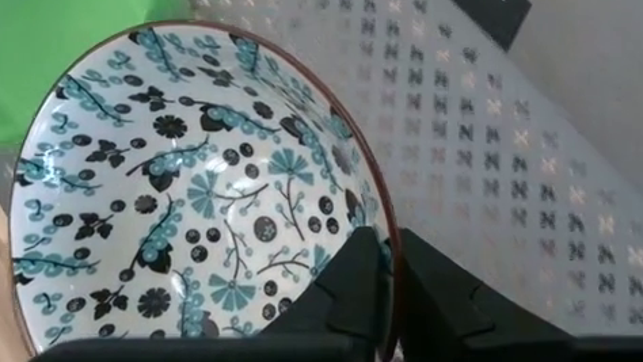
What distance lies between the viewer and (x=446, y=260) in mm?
84

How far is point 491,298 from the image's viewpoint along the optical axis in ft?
0.224

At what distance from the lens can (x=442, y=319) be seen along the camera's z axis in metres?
0.065

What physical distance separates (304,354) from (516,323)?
0.039 metres

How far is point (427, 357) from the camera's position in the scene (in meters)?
0.074

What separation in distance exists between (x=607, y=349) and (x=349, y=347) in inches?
0.81

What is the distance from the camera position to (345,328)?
0.060 m

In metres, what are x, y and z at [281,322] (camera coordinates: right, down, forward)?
(-0.006, 0.020, 0.063)

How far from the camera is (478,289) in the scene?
71mm

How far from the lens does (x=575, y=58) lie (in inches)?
12.18

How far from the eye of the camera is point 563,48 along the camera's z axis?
31.2 centimetres

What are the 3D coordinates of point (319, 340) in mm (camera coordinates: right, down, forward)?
(0, 13, 36)

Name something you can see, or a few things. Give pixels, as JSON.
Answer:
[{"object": "blue-patterned bowl", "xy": [177, 206]}]
